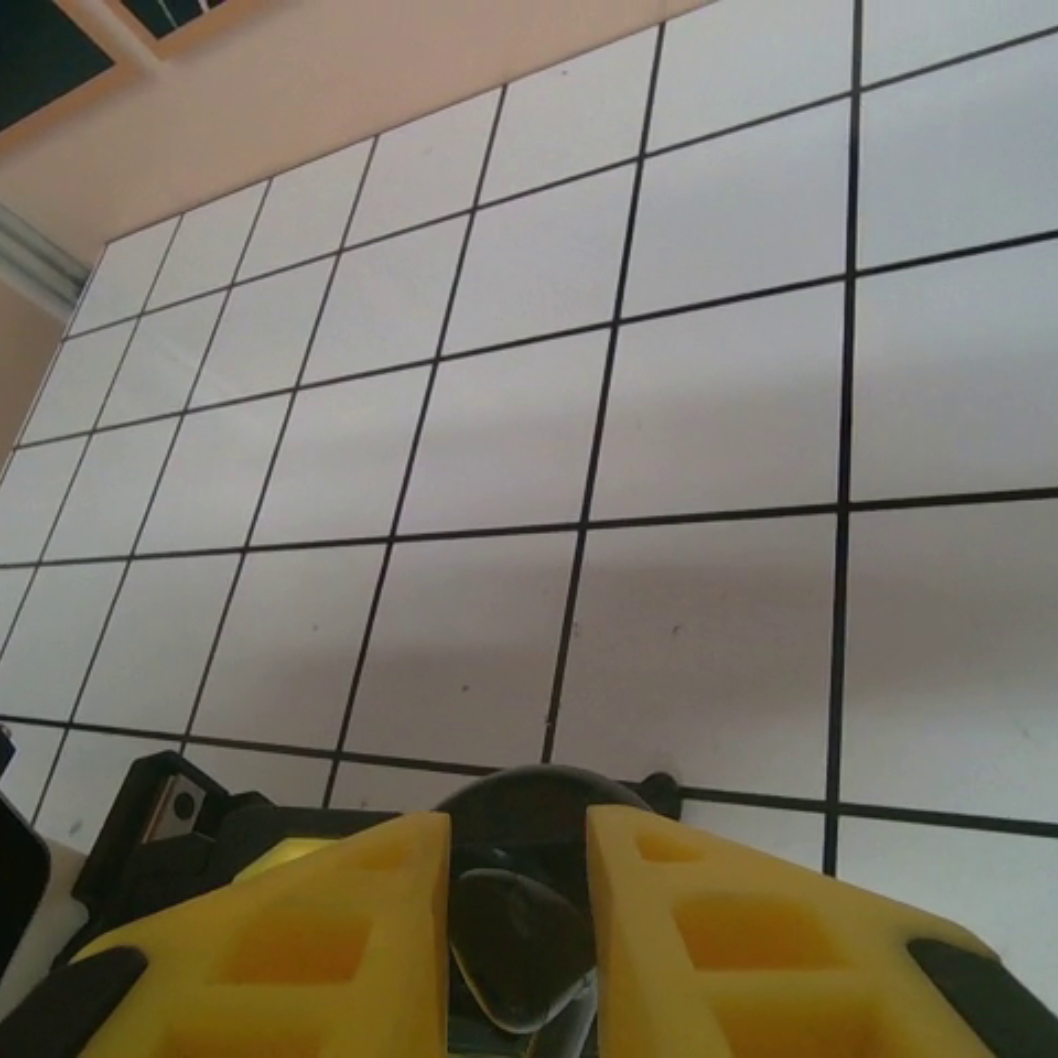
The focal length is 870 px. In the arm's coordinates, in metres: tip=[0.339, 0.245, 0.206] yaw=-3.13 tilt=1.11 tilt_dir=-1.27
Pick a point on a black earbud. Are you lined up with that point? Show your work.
Black earbud: at (514, 944)
Spot straight below the gripper: (544, 869)
Error right in the image ≈ -0.004 m
Error up in the image ≈ -0.008 m
Image right, in the arm's axes = (cos(yaw), sin(yaw)) = (cos(-3.13), sin(-3.13)) = (-1.000, -0.012)
Image up, in the arm's axes = (-sin(yaw), cos(yaw)) = (0.012, -1.000)
Move = error right · image right + error up · image up = -0.004 · (-1.000, -0.012) + (-0.008) · (0.012, -1.000) = (0.004, 0.008) m
Goal = tip + move = (0.339, 0.245) + (0.004, 0.008) = (0.343, 0.253) m
Distance to move = √(0.004² + 0.008²) = 0.009 m
Lined up (within 0.02 m)? 0.009 < 0.02, so yes
